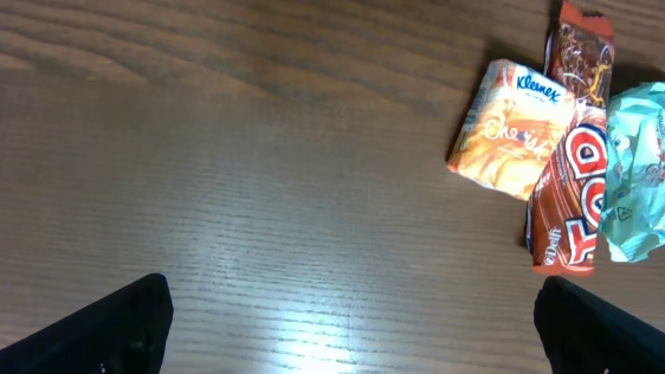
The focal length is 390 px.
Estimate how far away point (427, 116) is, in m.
0.251
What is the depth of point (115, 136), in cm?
22.6
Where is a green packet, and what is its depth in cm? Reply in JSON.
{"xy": [647, 142], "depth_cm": 23.8}
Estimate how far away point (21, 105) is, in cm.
21.7
